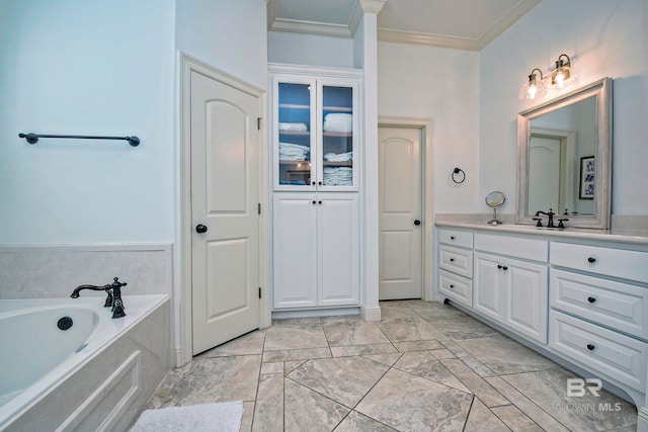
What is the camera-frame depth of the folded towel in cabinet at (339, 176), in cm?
252.0
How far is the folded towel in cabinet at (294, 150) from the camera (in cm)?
245.5
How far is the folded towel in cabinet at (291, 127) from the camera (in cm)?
246.3
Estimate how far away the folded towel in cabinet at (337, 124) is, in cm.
253.1
